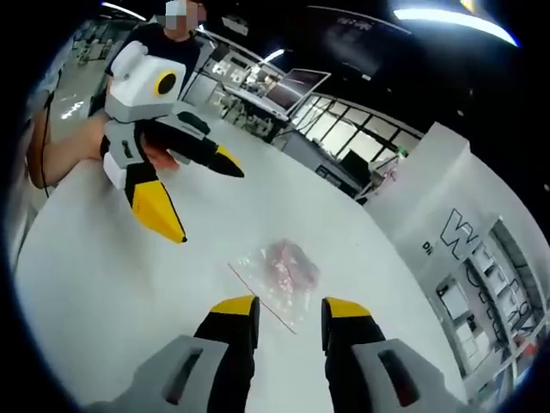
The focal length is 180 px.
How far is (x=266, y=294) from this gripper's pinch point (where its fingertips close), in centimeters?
6.7

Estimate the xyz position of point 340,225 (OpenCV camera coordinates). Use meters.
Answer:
(0.160, 0.030, 0.516)

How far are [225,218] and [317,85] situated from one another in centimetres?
61.3

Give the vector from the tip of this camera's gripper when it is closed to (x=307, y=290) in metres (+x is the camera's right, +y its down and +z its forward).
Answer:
(0.016, 0.040, 0.091)

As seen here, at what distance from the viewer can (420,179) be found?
216.3cm

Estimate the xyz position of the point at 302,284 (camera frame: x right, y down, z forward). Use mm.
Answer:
(19, 79, 200)

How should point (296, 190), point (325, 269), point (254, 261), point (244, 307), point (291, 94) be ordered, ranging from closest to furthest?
point (244, 307) < point (254, 261) < point (325, 269) < point (296, 190) < point (291, 94)

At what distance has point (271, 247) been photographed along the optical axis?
246 mm

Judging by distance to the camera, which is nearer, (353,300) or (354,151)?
(353,300)

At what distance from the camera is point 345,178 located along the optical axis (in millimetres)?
2603

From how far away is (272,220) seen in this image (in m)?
0.300

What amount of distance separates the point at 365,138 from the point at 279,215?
15.280ft

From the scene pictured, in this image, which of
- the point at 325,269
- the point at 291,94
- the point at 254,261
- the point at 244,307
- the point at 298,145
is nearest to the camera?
the point at 244,307

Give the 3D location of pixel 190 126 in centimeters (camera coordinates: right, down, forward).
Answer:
(-13.0, -12.0, 20.0)

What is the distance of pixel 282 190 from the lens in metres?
0.427

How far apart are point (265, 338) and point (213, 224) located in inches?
5.49

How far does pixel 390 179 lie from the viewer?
98.49 inches

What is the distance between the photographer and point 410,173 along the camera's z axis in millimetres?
2324

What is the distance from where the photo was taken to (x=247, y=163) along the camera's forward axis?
1.348 feet

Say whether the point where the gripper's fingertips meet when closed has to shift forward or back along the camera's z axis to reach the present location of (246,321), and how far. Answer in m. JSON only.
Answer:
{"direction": "back", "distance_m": 0.053}

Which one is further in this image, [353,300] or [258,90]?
[258,90]

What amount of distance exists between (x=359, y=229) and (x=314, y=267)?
482 millimetres

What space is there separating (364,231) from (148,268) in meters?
0.710

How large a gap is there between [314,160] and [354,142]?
8.470ft

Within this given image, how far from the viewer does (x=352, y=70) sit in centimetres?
47.4

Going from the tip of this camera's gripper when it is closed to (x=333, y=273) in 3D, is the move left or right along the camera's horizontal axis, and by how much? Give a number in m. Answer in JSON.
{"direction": "right", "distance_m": 0.070}

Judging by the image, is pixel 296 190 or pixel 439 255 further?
pixel 439 255
